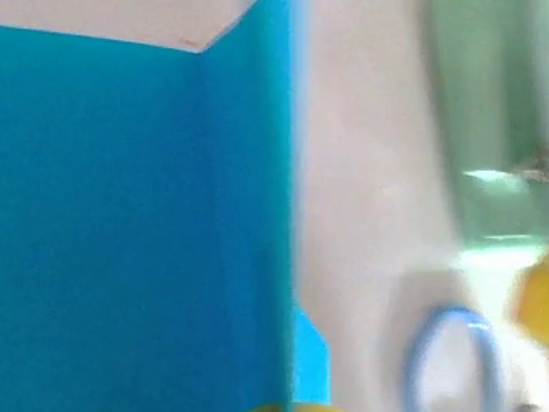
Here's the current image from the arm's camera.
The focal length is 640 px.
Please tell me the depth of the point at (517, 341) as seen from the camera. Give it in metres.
approx. 0.589 m
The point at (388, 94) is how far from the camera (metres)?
approx. 0.459 m
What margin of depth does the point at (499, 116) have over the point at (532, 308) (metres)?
approx. 0.295 m
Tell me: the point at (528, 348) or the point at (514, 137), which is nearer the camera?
the point at (514, 137)
